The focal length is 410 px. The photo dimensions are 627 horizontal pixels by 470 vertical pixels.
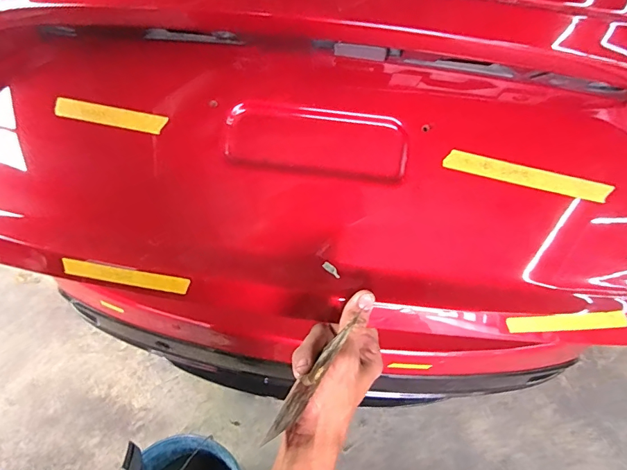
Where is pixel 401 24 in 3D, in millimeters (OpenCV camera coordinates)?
(67, -160, 310)

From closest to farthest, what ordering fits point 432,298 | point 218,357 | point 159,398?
point 432,298
point 218,357
point 159,398

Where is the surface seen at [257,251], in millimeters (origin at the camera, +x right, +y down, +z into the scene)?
(-57, 17, 418)

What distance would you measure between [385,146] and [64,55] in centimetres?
33.6

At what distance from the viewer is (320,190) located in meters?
0.41

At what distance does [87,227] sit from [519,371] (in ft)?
3.24

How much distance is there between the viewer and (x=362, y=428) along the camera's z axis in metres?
1.36

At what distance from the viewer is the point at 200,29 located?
0.34m

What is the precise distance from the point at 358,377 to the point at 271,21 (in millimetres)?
305

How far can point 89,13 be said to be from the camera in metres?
0.34

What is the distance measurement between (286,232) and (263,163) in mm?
74

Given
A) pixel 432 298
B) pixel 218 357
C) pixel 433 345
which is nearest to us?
pixel 432 298

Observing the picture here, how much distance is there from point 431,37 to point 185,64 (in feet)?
0.82

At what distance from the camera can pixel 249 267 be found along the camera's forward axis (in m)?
0.42

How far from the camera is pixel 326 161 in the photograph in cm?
41.1

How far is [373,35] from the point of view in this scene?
315 millimetres

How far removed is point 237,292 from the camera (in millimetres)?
418

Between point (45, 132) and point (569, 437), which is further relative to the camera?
point (569, 437)

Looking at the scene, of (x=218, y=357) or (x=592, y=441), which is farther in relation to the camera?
(x=592, y=441)

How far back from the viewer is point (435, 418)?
1.39 m

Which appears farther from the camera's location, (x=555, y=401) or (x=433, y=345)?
(x=555, y=401)

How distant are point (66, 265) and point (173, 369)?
113.7cm

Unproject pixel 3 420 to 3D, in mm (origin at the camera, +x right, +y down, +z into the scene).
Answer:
(-1005, 602, 1338)
